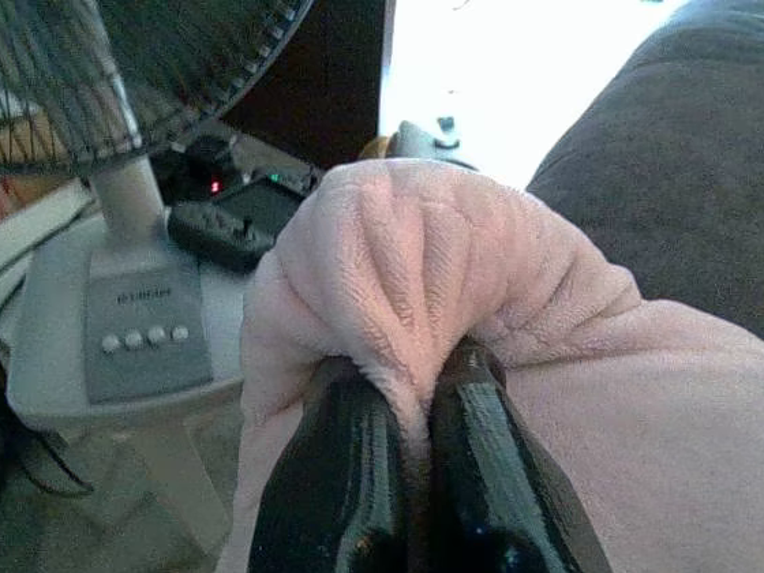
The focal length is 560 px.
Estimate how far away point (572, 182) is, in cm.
33.8
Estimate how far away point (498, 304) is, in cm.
9.9
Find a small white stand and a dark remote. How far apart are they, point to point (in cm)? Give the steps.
Small white stand: pixel (123, 329), depth ≈ 47.1 cm
Dark remote: pixel (212, 233), depth ≈ 50.6 cm
Gap in the image plane ≈ 11.0 cm
Depth gap = 50.6 - 47.1 = 3.5 cm
Total distance = sqrt(gap in the image plane^2 + depth gap^2) = sqrt(11.0^2 + 3.5^2) = 11.5 cm
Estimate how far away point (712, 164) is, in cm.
33.3
